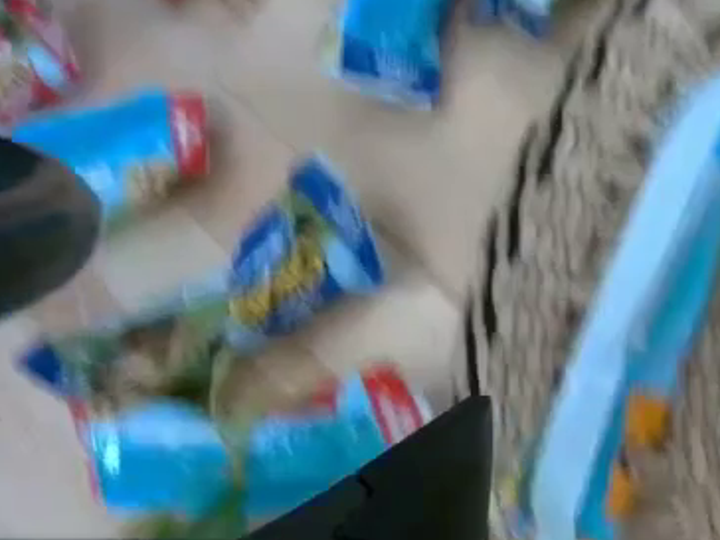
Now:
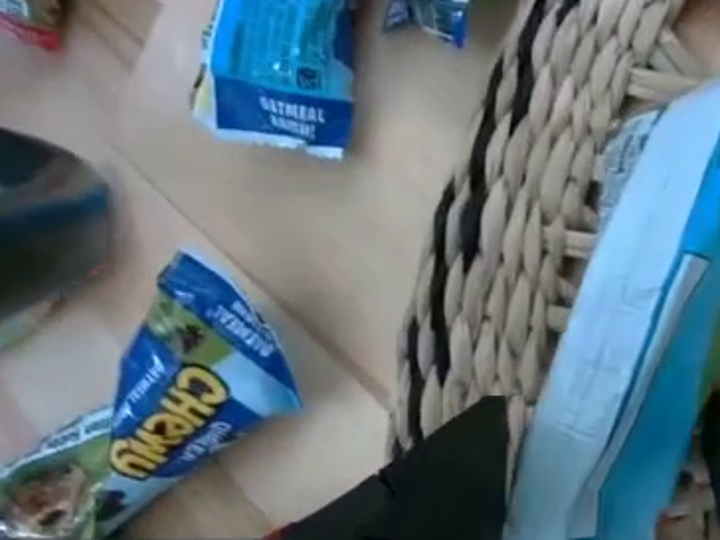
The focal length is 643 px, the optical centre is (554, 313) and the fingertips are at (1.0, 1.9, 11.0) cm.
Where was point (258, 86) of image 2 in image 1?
[376, 46]
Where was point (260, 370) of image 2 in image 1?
[351, 255]
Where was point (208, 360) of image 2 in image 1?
[315, 243]
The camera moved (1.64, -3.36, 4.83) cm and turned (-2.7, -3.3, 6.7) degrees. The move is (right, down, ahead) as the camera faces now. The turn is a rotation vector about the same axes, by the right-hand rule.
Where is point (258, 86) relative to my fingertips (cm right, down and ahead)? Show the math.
Same point in image 1: (376, 46)
Lens distortion: small
Without the rotation = (376, 46) rotated by (2.7, 3.3, -6.7) degrees = (380, 35)
Shift in x = 380 − 258 = 122 px
Pixels from centre = 380 − 554 = -174 px
Depth = (focal length × move right − pixels from centre × move ahead) ÷ shift = (643 × 1.64 − (-174) × 4.83) ÷ 122 = (1054.52 − (-840.42)) ÷ 122 = 1894.94 ÷ 122 = 15.5 cm
Right of the camera = (x − centre x) × depth ÷ focal length = (258 − 554) × 15.5 ÷ 643 = -7.1 cm
Down from the camera = (y − centre y) × depth ÷ focal length = (86 − 313) × 15.5 ÷ 643 = -5.5 cm
From the fingertips = (right, down, depth) − fingertips = (-7.1, -5.5, 15.5) − (1.0, 1.9, 11.0) = (-8.1, -7.4, 4.5) cm
If I closed now, would that point be between the fingertips? no
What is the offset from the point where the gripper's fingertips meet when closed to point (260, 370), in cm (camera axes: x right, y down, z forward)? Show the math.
Same point in image 1: (351, 255)
Lens distortion: small
Without the rotation = (351, 255) rotated by (2.7, 3.3, -6.7) degrees = (383, 247)
Shift in x = 383 − 260 = 123 px
Pixels from centre = 383 − 554 = -171 px
Depth = (focal length × move right − pixels from centre × move ahead) ÷ shift = (643 × 1.64 − (-171) × 4.83) ÷ 123 = (1054.52 − (-825.93)) ÷ 123 = 1880.45 ÷ 123 = 15.3 cm
Right of the camera = (x − centre x) × depth ÷ focal length = (260 − 554) × 15.3 ÷ 643 = -7.0 cm
Down from the camera = (y − centre y) × depth ÷ focal length = (370 − 313) × 15.3 ÷ 643 = 1.4 cm
From the fingertips = (right, down, depth) − fingertips = (-7.0, 1.4, 15.3) − (1.0, 1.9, 11.0) = (-8.0, -0.5, 4.3) cm
If I closed now, would that point be between the fingertips? no
